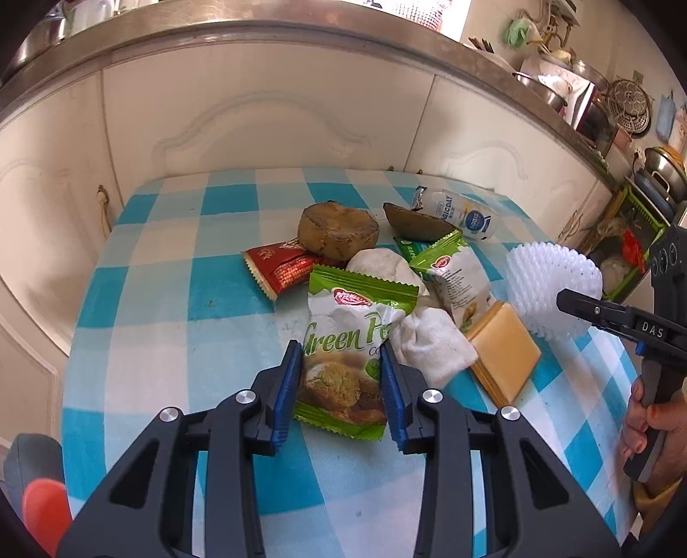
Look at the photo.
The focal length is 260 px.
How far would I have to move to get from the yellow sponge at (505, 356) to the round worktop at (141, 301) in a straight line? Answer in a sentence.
The real-world distance between the yellow sponge at (505, 356) and the round worktop at (141, 301) is approximately 0.246 meters.
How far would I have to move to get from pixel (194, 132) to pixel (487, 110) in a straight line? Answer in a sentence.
The real-world distance between pixel (194, 132) and pixel (487, 110) is approximately 0.415 meters.
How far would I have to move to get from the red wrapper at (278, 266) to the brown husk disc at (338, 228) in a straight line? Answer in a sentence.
The real-world distance between the red wrapper at (278, 266) and the brown husk disc at (338, 228) is approximately 0.047 meters.
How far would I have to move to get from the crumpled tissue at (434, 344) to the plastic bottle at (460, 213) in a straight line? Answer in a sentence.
The real-world distance between the crumpled tissue at (434, 344) and the plastic bottle at (460, 213) is approximately 0.172 meters.
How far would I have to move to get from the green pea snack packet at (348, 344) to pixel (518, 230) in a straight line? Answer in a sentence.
The real-world distance between the green pea snack packet at (348, 344) and pixel (518, 230) is approximately 0.358 meters.
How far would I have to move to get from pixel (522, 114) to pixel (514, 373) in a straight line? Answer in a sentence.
The real-world distance between pixel (522, 114) and pixel (514, 373) is approximately 0.441 meters.
